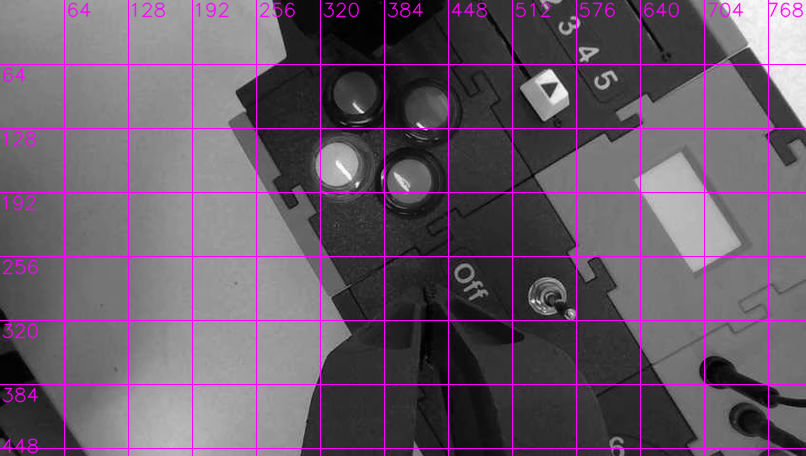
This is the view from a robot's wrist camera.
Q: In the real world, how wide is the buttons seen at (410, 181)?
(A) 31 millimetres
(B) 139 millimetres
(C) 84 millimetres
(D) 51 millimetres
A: A
